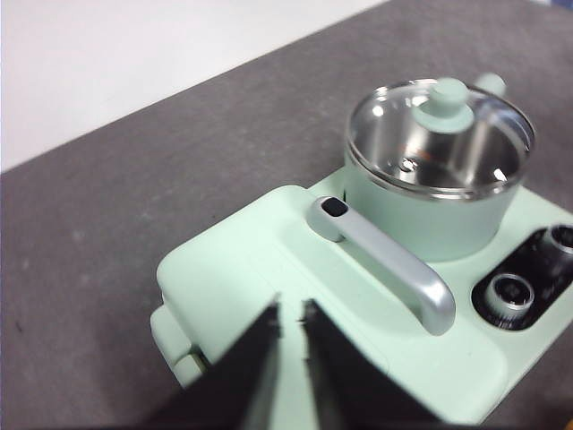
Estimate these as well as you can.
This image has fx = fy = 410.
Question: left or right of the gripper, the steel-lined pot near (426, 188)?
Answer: Right

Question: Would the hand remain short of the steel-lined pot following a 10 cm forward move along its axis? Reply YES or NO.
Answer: YES

